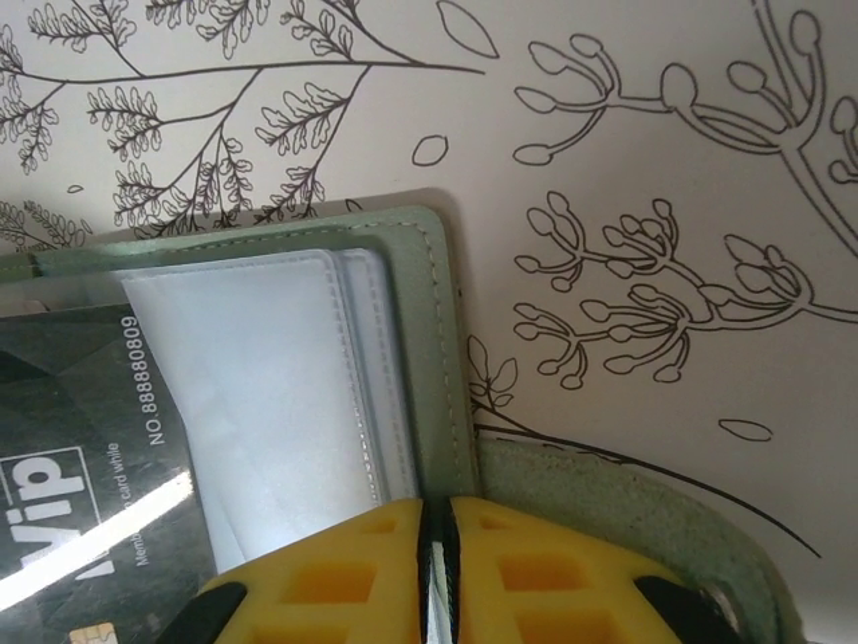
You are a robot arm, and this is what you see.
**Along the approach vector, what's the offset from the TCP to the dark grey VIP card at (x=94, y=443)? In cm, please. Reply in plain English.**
The remaining forward travel before the fingers are even with the dark grey VIP card at (x=94, y=443) is 1.6cm.

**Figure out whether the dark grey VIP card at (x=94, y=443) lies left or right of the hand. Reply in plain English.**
With the gripper as reference, the dark grey VIP card at (x=94, y=443) sits to the left.

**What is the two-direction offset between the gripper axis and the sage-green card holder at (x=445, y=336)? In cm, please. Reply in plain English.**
The in-plane displacement from the gripper axis to the sage-green card holder at (x=445, y=336) amounts to 0.1cm right and 3.3cm up.

